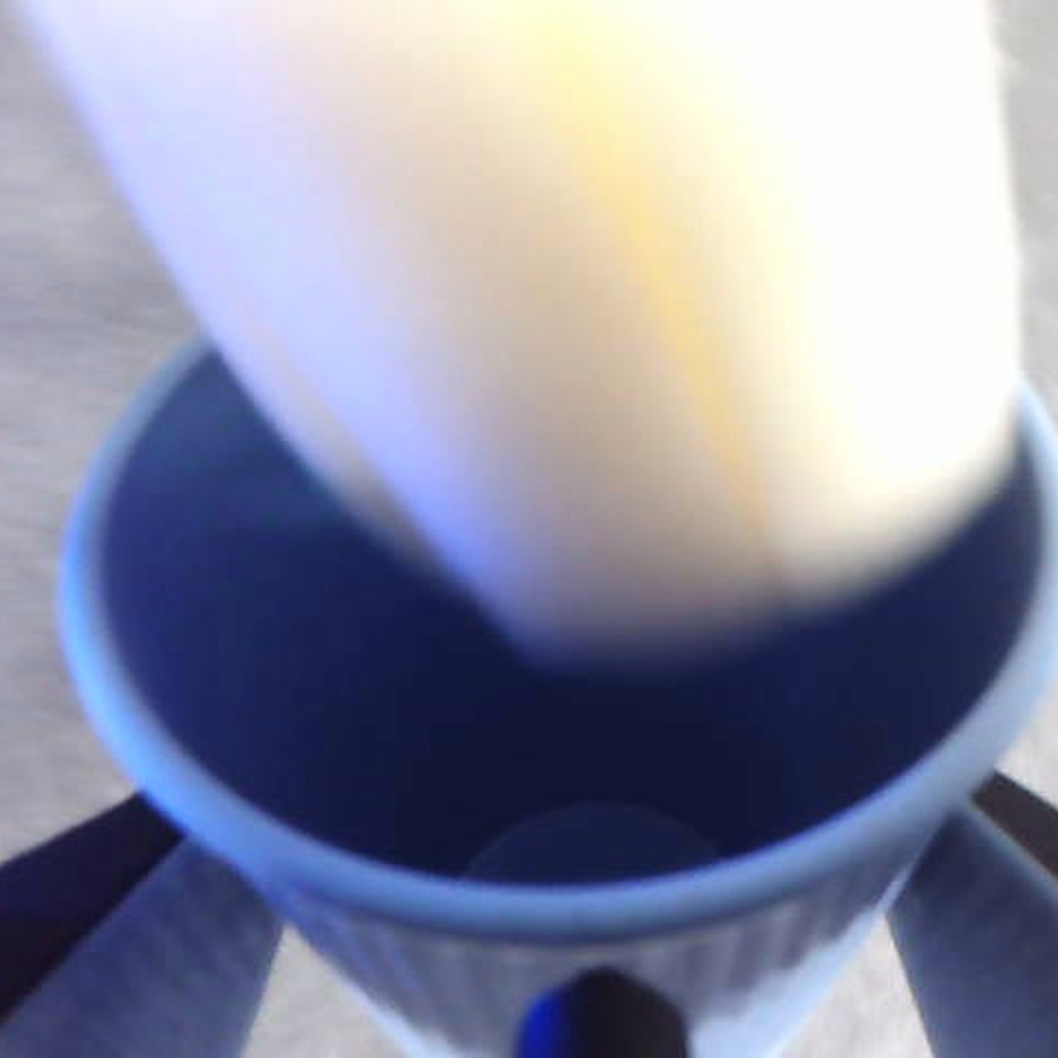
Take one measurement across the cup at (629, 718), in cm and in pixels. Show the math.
Physical span: about 6.0 cm
Endpoints: (77, 687), (1010, 740)
Span in pixels = sqrt((1010 - 77)^2 + (740 - 687)^2) = 935 px
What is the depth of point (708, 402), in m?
0.120
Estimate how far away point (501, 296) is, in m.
0.113
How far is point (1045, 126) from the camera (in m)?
0.359
